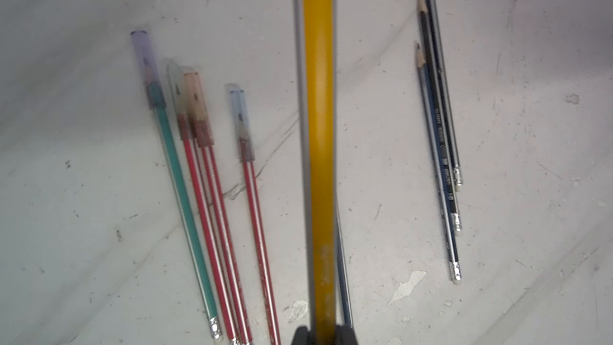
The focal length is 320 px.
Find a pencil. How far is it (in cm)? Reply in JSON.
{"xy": [443, 186], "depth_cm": 25.9}
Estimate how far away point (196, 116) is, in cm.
21.8
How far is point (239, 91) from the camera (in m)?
0.225
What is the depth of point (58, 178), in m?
0.205
